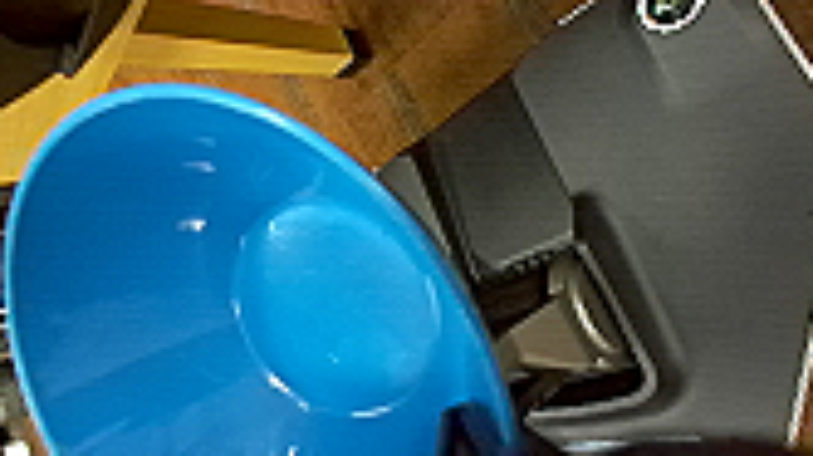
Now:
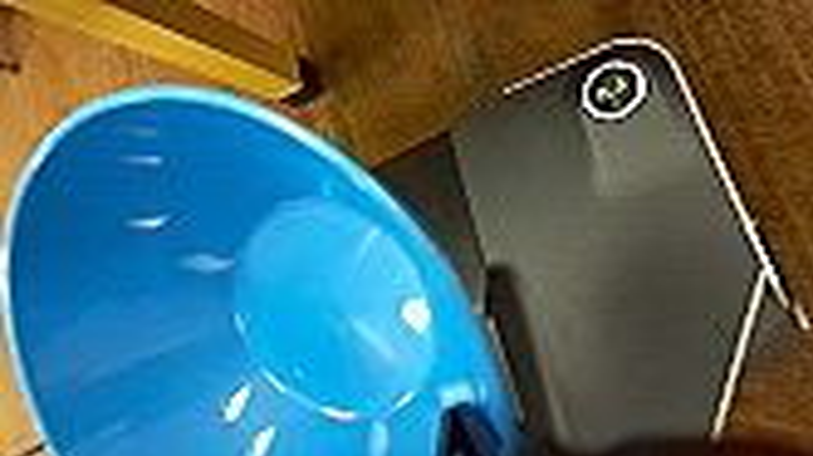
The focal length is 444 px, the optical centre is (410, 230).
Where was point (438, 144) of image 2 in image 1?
[502, 84]
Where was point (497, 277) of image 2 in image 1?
[581, 204]
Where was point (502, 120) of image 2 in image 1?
[561, 53]
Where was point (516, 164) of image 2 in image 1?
[583, 93]
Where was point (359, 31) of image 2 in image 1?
out of view
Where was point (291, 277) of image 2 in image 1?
hidden
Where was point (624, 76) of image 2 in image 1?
out of view
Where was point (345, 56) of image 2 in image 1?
[387, 15]
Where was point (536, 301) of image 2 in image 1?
[624, 220]
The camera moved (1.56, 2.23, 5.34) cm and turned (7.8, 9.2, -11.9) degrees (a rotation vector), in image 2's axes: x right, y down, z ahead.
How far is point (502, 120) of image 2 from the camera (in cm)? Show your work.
Same point in image 1: (561, 53)
Lens distortion: small
Corrected for the turn = (561, 53) rotated by (-7.8, -9.2, 11.9) degrees = (505, 150)
Disparity in y = 150 - 120 = 30 px
Pixels from centre = 150 - 230 = -80 px
Depth = (focal length · move down - pixels from centre · move ahead) / disparity = (444 · 2.23 - (-80) · 5.34) / 30 = (990.12 - (-427.2)) / 30 = 1417.32 / 30 = 47.2 cm
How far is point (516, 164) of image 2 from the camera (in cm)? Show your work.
Same point in image 1: (583, 93)
Lens distortion: small
Corrected for the turn = (583, 93) rotated by (-7.8, -9.2, 11.9) degrees = (518, 190)
Disparity in y = 190 - 164 = 26 px
Pixels from centre = 190 - 230 = -40 px
Depth = (focal length · move down - pixels from centre · move ahead) / disparity = (444 · 2.23 - (-40) · 5.34) / 26 = (990.12 - (-213.6)) / 26 = 1203.72 / 26 = 46.3 cm
